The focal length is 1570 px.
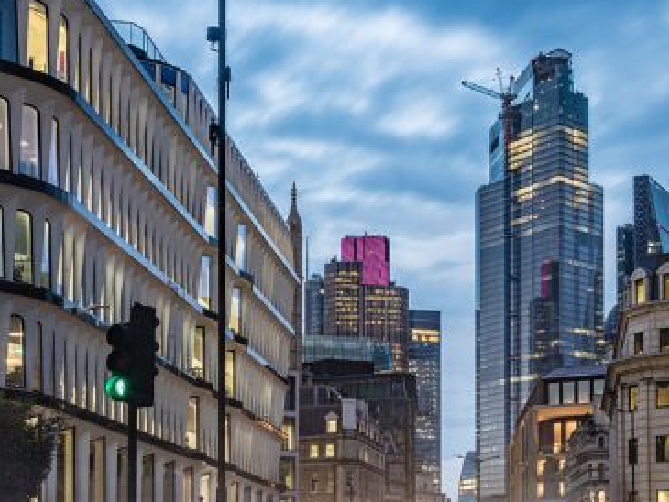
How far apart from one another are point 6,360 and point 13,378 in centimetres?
87

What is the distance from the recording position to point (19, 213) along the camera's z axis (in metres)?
63.0

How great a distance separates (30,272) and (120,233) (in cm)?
1232

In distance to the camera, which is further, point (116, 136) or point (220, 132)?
point (116, 136)

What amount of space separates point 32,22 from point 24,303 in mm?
11671

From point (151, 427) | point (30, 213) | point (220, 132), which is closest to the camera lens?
point (220, 132)

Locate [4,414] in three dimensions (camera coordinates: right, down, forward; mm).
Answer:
(-10433, 5186, 49201)

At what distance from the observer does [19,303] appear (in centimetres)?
6222

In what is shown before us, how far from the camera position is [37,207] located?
209 feet

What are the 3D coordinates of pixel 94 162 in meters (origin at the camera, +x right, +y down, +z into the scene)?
(-10.96, -4.06, 71.34)

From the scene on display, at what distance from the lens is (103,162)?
2871 inches

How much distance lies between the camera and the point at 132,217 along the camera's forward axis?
78.2 meters

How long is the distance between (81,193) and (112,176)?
18.2ft

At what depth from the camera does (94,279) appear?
71.0 metres

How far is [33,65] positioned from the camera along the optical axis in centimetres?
6444

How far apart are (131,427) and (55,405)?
4206 cm

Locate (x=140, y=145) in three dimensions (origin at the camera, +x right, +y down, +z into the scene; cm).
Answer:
(-990, -537, 7972)

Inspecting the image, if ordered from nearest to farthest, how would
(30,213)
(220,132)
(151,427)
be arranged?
(220,132) < (30,213) < (151,427)

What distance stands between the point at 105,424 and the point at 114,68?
1711cm

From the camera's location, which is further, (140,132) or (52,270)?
(140,132)

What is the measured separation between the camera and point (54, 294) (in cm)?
6419

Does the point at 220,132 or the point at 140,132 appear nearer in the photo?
the point at 220,132

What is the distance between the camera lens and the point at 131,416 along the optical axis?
73.4ft
